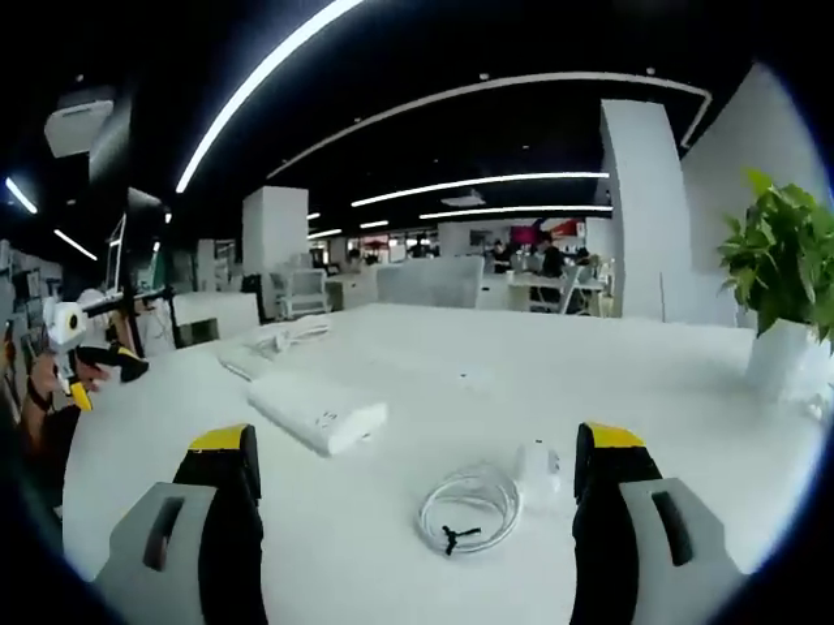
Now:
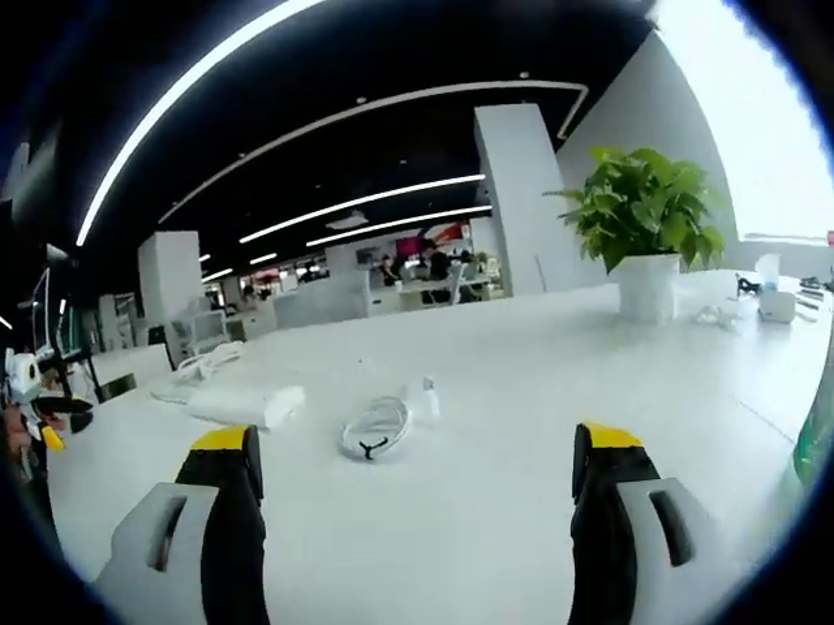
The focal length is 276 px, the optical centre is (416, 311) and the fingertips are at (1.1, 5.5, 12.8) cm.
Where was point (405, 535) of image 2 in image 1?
out of view
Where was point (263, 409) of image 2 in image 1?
[331, 430]
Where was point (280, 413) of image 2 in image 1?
[352, 436]
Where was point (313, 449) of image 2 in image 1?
[385, 511]
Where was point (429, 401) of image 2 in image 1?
[551, 487]
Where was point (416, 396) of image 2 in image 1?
[534, 476]
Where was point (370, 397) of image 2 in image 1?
[471, 455]
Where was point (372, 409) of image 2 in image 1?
[469, 477]
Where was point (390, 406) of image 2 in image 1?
[495, 479]
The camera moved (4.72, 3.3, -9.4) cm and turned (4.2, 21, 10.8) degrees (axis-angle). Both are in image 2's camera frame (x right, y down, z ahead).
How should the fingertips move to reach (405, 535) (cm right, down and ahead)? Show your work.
Match in image 1: out of view, so can't triangulate
Depth ≈ 13.3 cm
Right of the camera ≈ -0.7 cm
Down from the camera ≈ 14.4 cm
Offset = (right, down, depth) − fingertips = (-0.7, 14.4, 13.3) − (1.1, 5.5, 12.8) = (-1.8, 8.9, 0.5) cm
Between the fingers? no
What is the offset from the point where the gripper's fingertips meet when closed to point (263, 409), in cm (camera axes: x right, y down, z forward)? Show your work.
Match in image 1: (331, 430)
Lens distortion: large, but it has little effect on this depth
With the camera's turn undone = (331, 430) rotated by (-4.2, -21, -10.8) degrees = (228, 510)
Parallax in y = 510 − 409 = 101 px
Pixels from centre = 510 − 311 = 199 px
Depth = (focal length × move down − pixels from centre × move ahead) ÷ parallax = (276 × 3.3 − 199 × (-9.4)) ÷ 101 = (910.8 − (-1870.6)) ÷ 101 = 2781.4 ÷ 101 = 27.5 cm
Right of the camera ≈ -18.0 cm
Down from the camera ≈ 11.6 cm
Offset = (right, down, depth) − fingertips = (-18.0, 11.6, 27.5) − (1.1, 5.5, 12.8) = (-19.1, 6.1, 14.7) cm
Between the fingers? no
